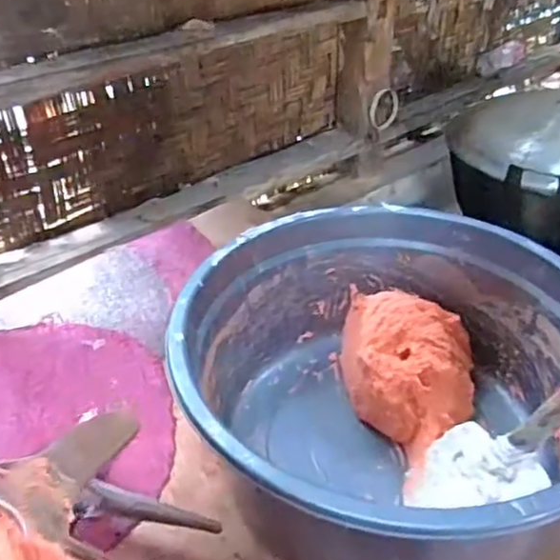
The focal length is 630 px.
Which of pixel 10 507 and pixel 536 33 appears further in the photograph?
pixel 536 33

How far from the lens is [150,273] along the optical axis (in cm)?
92.0

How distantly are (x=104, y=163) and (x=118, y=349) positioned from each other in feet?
1.33

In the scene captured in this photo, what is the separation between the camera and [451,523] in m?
0.43

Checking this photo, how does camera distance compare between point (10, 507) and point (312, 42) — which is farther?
point (312, 42)

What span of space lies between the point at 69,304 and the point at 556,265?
619mm

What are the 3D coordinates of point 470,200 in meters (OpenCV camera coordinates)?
(0.372, -0.157, 1.215)

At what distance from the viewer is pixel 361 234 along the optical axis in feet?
2.47

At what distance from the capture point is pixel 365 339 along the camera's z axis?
693 mm

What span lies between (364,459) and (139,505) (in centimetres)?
23.6

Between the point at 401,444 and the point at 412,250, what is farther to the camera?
the point at 412,250

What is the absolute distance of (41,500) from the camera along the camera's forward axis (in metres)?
0.30

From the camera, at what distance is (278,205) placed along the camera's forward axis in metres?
1.39

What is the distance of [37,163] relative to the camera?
0.97 m

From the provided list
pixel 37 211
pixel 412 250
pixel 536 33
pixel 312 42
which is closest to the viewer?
pixel 412 250

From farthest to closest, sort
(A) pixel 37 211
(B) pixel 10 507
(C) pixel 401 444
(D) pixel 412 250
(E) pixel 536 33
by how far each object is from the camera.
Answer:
(E) pixel 536 33 → (A) pixel 37 211 → (D) pixel 412 250 → (C) pixel 401 444 → (B) pixel 10 507

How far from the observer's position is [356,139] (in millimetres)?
1425

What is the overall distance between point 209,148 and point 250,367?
2.016ft

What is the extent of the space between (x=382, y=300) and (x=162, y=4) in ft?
2.16

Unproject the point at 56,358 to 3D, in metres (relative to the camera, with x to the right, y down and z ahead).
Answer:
(-0.269, 0.093, 0.772)

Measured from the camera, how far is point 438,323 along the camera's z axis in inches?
28.21

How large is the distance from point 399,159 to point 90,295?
41.38 inches

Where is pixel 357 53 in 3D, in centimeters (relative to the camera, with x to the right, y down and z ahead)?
(16.3, -47.4, 127.4)
